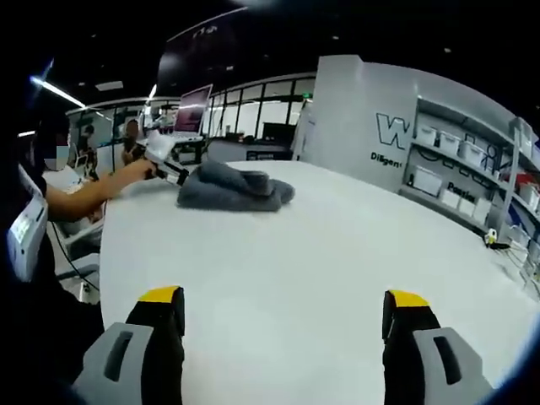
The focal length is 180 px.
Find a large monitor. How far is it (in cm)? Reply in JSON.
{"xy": [194, 101], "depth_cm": 66.2}
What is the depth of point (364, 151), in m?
2.423
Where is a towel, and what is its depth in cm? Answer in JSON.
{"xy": [216, 186], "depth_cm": 37.2}
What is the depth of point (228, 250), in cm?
26.0
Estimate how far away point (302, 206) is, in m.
0.474
